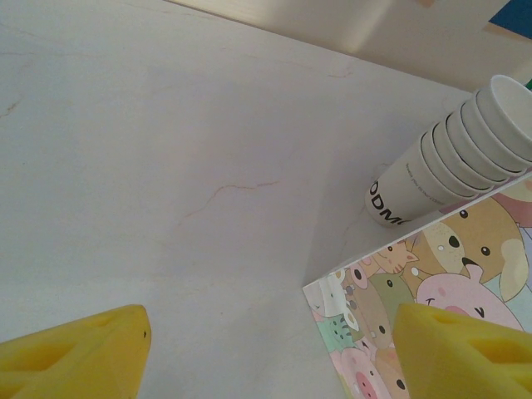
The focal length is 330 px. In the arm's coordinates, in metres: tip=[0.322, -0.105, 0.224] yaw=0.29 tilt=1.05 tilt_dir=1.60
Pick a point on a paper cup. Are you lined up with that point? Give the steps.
Paper cup: at (504, 101)
Spot straight below the gripper: (167, 369)
Gap right in the image: about 0.241 m
Gap up in the image: about 0.208 m
Image right, in the arm's axes = (cos(yaw), sin(yaw)) = (cos(0.29), sin(0.29)) = (0.958, 0.286)
Image up, in the arm's axes = (-sin(yaw), cos(yaw)) = (-0.286, 0.958)
Move = gap right * image right + gap up * image up = 0.241 * (0.958, 0.286) + 0.208 * (-0.286, 0.958) = (0.171, 0.268) m
New position = tip + move = (0.322, -0.105) + (0.171, 0.268) = (0.493, 0.163) m
Length of the move = sqrt(0.171^2 + 0.268^2) = 0.318 m
Lined up (within 0.02 m)? 0.318 >= 0.02, so no
